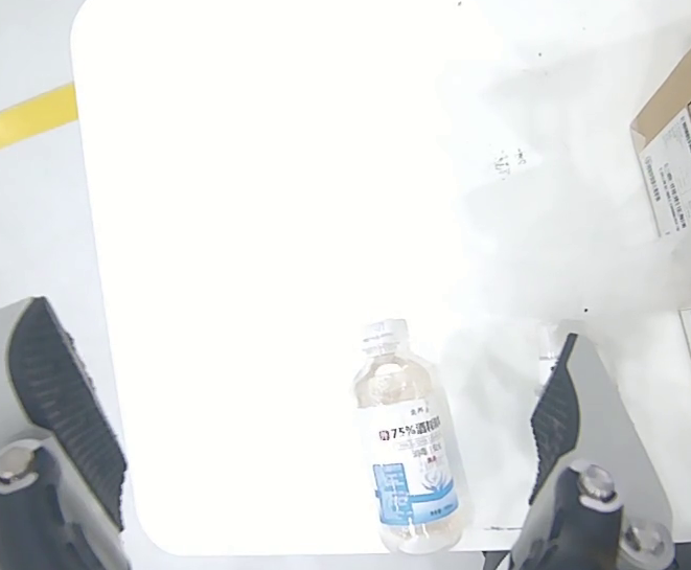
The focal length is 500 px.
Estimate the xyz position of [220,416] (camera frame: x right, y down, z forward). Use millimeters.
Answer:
(-121, 127, 471)

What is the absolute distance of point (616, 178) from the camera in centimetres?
39.4

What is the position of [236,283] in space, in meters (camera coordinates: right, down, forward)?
(-0.103, -0.001, 0.470)

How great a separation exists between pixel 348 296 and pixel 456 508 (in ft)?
0.634

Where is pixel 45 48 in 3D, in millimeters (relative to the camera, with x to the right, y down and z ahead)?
(-804, -636, 1300)

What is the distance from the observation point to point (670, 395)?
380 mm

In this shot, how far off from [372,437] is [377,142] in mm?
247

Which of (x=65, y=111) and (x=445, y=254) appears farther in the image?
(x=65, y=111)

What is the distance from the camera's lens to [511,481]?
40.5 centimetres

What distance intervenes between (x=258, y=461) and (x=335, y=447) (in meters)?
0.078

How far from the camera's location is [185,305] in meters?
0.483

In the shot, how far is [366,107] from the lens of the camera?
444 millimetres

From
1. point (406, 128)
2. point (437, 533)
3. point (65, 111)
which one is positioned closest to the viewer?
point (437, 533)

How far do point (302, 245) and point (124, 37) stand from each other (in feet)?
0.961

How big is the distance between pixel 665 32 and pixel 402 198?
0.231 metres

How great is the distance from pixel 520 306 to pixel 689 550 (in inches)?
22.33

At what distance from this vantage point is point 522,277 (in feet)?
1.342

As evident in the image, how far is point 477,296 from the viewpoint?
41.7 cm

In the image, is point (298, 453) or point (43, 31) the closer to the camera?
point (298, 453)

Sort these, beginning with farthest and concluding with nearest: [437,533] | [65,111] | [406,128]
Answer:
[65,111], [406,128], [437,533]

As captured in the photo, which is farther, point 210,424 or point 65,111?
point 65,111

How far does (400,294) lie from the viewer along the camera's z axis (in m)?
0.432

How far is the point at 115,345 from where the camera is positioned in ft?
1.650
